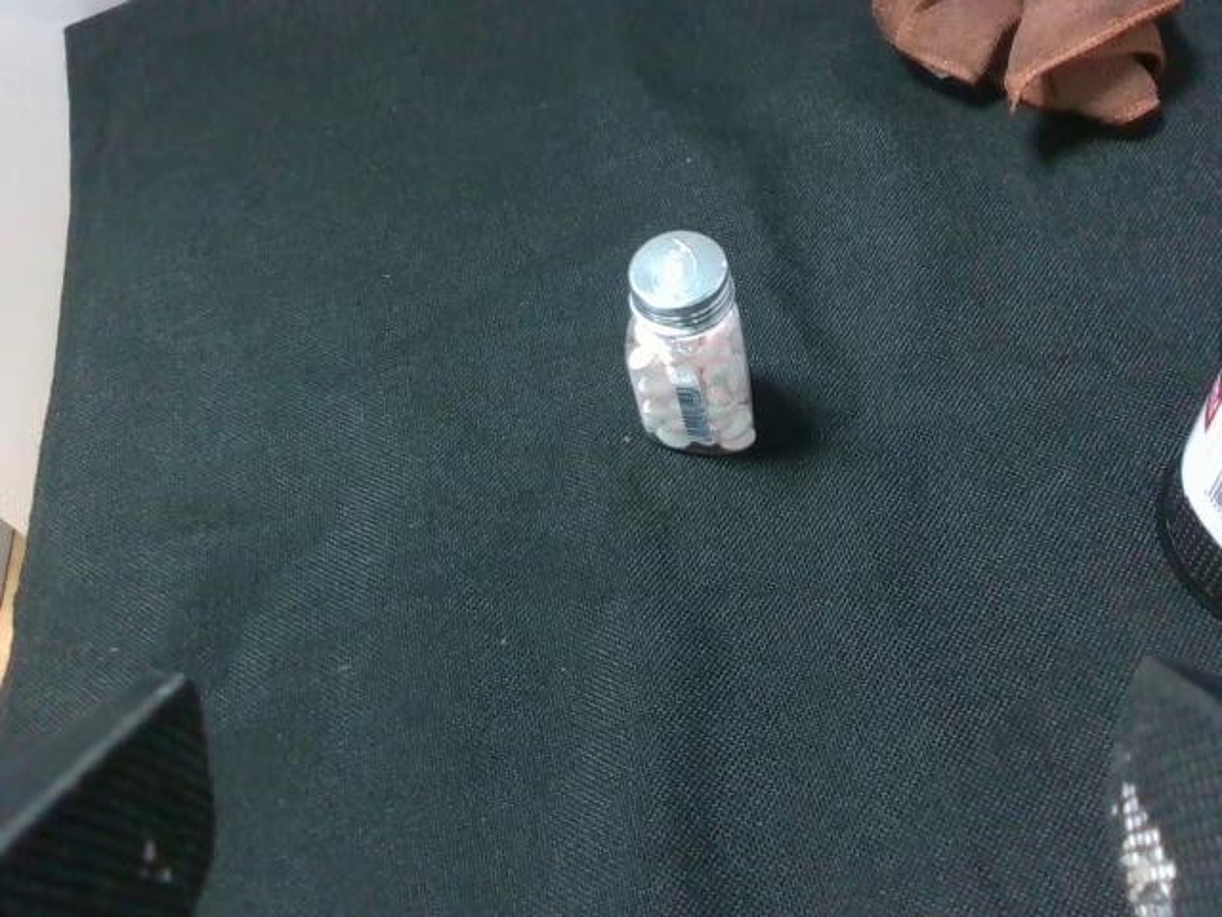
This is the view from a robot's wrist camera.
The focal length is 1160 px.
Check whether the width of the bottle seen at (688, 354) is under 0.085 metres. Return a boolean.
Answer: True
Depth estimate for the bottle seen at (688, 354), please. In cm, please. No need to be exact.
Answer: 37 centimetres
